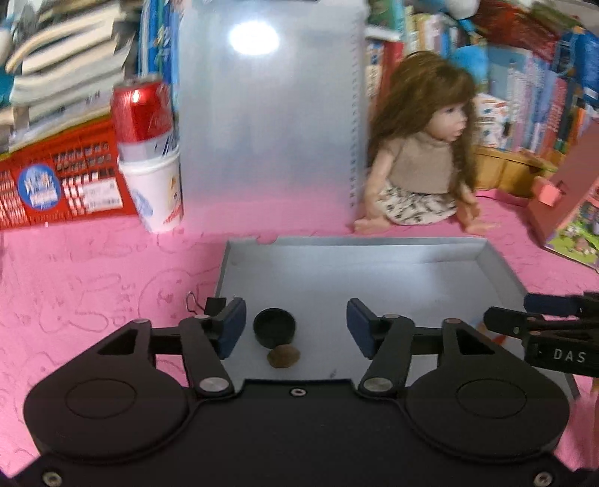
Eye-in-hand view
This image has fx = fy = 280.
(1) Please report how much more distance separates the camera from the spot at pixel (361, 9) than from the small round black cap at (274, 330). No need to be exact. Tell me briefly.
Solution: It's 5 cm farther away.
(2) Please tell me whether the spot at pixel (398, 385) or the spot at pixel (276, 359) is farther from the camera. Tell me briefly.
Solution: The spot at pixel (276, 359) is the more distant one.
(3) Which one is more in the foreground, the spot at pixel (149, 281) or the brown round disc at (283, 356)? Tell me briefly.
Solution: The brown round disc at (283, 356), it seems.
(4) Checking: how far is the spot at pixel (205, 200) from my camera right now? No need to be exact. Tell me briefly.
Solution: It's about 32 cm away.
